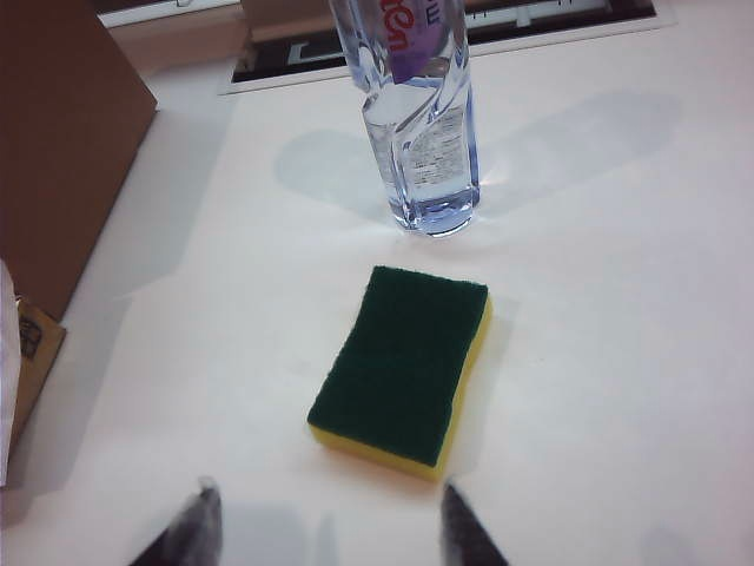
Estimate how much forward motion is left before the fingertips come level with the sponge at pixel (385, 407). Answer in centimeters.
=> 13.1
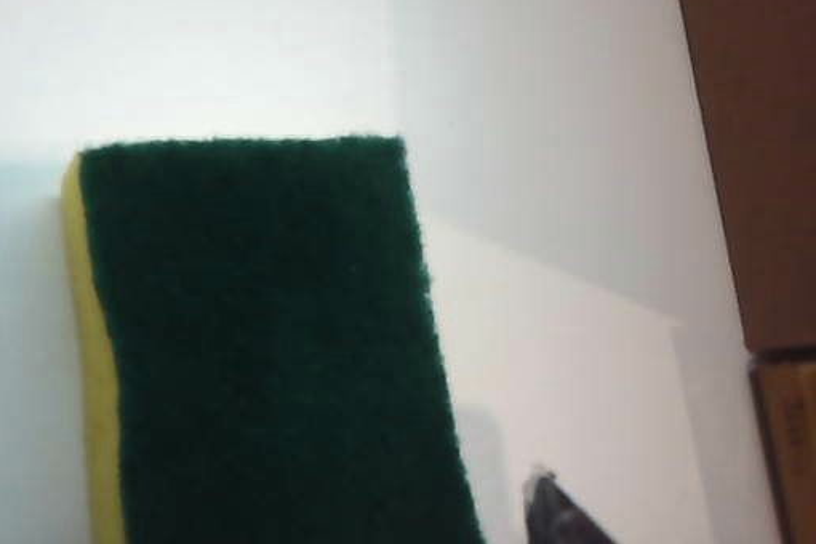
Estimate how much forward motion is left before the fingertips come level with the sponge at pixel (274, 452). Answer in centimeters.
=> 2.8
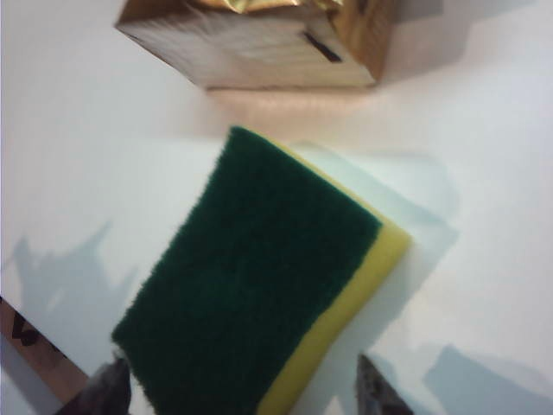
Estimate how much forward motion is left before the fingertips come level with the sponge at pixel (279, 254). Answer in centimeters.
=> 3.5
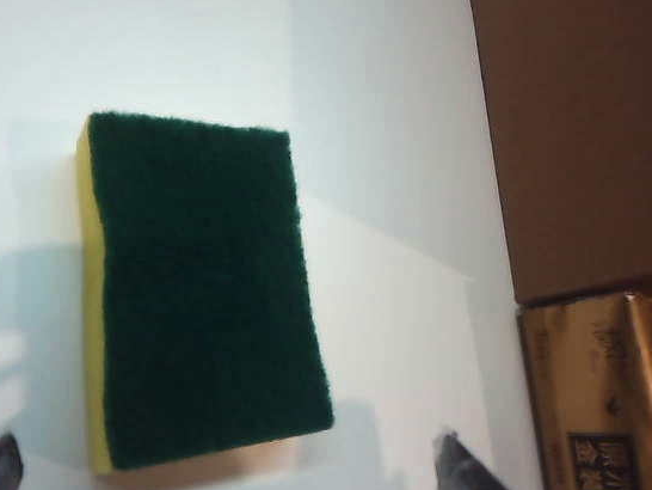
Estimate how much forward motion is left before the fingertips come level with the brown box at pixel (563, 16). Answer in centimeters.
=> 21.6
